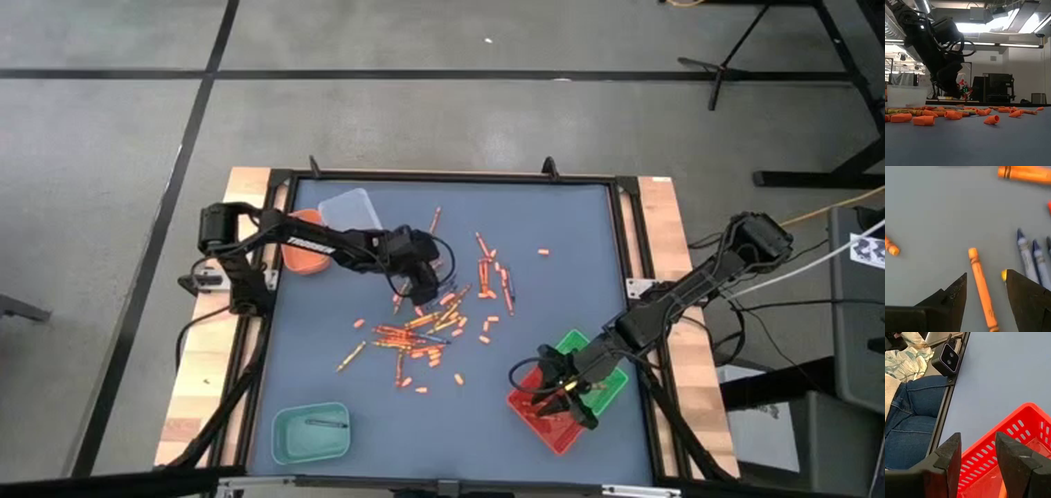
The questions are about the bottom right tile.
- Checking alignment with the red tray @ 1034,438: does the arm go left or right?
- right
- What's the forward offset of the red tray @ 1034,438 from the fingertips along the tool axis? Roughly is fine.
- 6 centimeters
